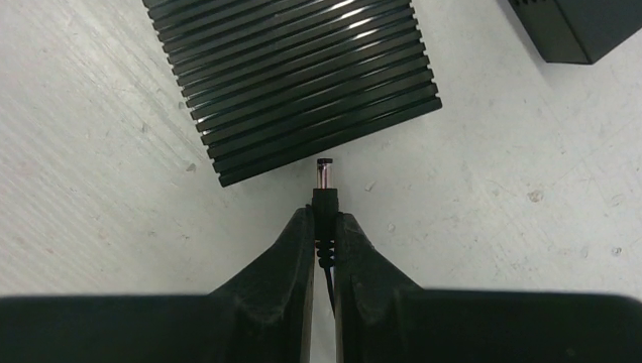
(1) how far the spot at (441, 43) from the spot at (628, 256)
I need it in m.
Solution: Around 0.114 meters.
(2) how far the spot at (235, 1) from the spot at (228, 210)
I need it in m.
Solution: Around 0.071 meters.
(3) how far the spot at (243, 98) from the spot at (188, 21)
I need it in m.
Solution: Around 0.023 meters.
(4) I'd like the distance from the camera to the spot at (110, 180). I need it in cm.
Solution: The depth is 14.7 centimeters.
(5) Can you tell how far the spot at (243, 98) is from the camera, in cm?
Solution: Maybe 11.6 centimeters.
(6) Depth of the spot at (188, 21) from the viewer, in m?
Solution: That's 0.110 meters.
